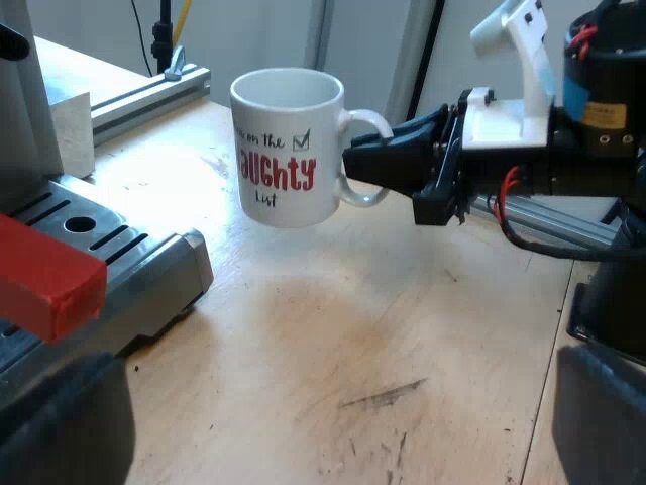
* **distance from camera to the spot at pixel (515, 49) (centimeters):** 35.3
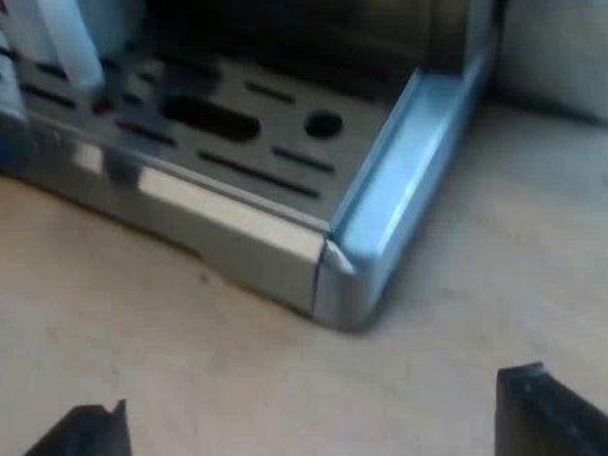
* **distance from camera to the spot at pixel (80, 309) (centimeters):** 42.8
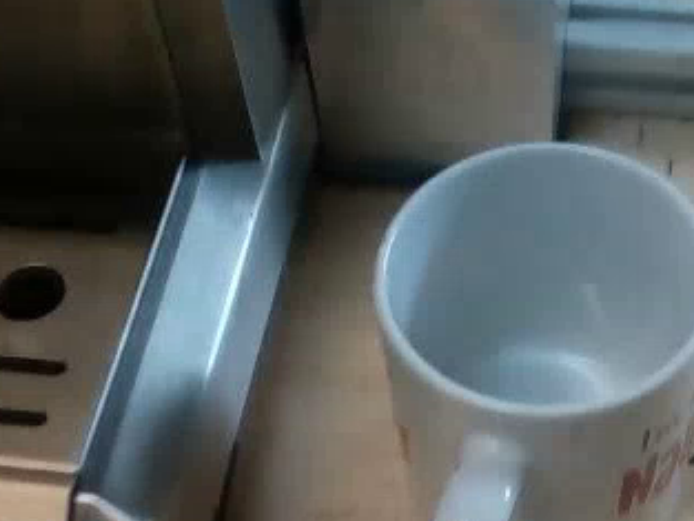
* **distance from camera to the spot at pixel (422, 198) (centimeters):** 33.2
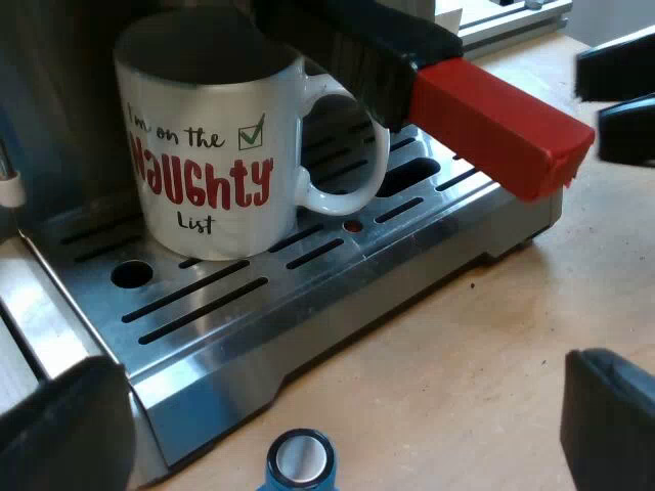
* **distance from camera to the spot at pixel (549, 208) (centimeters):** 40.1
